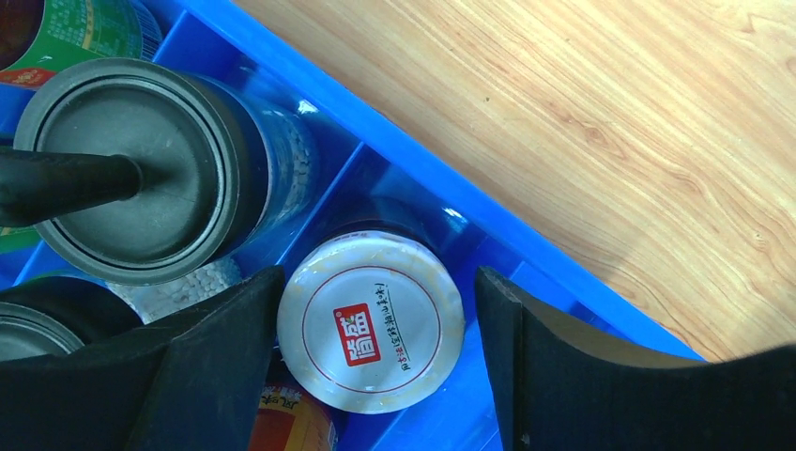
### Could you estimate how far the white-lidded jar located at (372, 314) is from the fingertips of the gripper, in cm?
2.5

